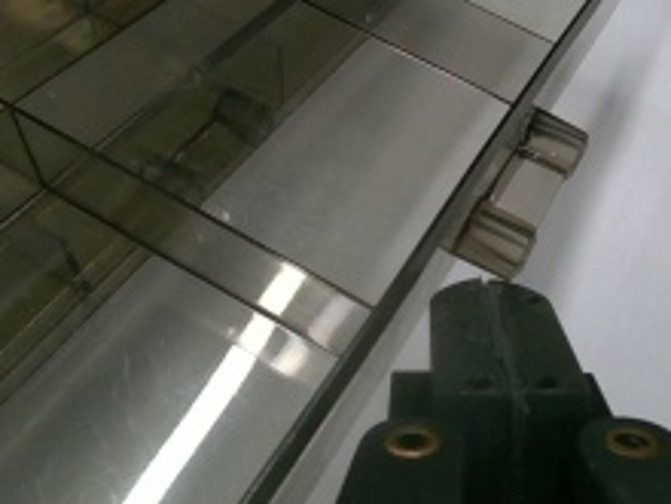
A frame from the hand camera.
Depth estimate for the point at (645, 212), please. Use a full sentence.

The point at (645, 212) lies at roughly 17.2 centimeters from the camera.

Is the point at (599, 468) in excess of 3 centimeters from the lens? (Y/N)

Y.

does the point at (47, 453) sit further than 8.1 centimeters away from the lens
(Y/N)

Y.

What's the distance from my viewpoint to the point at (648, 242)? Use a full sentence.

The z-distance from the camera to the point at (648, 242) is 16.5 centimeters.

